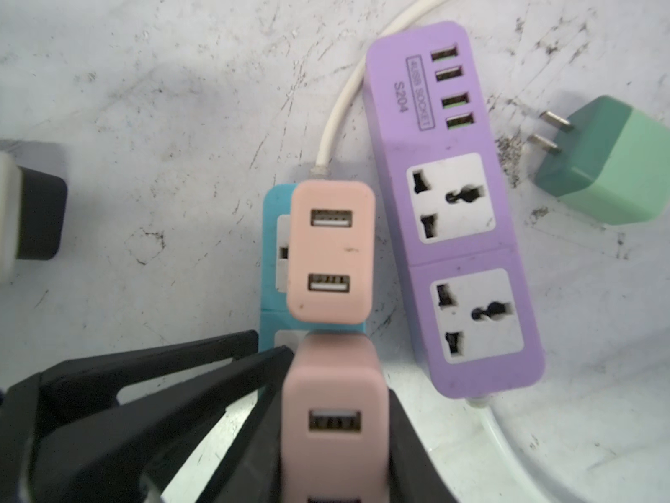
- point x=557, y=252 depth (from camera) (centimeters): 15.3
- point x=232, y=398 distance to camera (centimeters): 10.0
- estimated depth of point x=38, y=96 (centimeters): 17.8
